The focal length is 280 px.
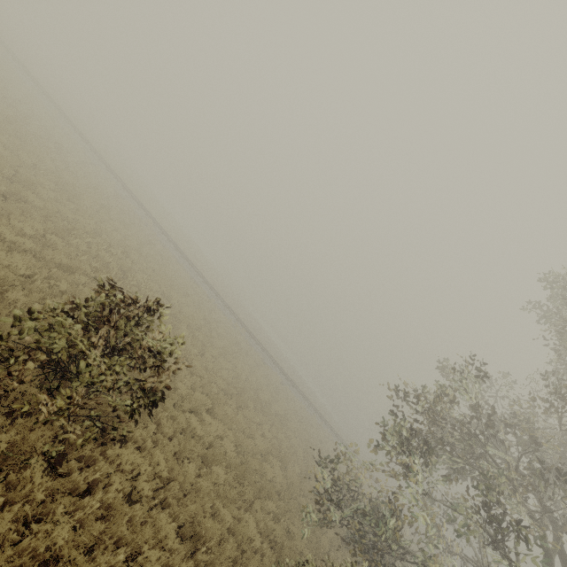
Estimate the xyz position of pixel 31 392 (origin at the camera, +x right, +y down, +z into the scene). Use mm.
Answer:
(-4626, 1992, 5203)

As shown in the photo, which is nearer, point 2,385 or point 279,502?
point 2,385

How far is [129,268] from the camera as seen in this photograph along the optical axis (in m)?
14.5

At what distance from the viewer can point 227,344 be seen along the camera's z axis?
20.9 meters

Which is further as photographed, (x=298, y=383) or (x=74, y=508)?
(x=298, y=383)

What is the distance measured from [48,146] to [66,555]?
20.0 metres

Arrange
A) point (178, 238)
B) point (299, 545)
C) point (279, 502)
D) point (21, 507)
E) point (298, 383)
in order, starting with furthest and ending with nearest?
1. point (298, 383)
2. point (178, 238)
3. point (279, 502)
4. point (299, 545)
5. point (21, 507)

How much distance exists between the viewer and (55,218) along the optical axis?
11.4 m

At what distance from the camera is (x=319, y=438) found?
25.8m

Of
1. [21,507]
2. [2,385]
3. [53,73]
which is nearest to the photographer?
[21,507]

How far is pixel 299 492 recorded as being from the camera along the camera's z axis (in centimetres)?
1299

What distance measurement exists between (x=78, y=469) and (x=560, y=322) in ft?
44.0

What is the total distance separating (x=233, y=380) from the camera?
659 inches

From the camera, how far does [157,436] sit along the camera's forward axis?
8016mm

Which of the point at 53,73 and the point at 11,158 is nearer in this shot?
the point at 11,158

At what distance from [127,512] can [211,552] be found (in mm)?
2589

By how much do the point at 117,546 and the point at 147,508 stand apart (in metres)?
0.76

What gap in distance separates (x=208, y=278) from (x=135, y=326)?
3154cm

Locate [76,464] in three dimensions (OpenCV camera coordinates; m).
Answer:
(-3.95, 3.46, 5.41)

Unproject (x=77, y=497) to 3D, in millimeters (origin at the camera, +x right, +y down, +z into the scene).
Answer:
(-3786, 3933, 5211)
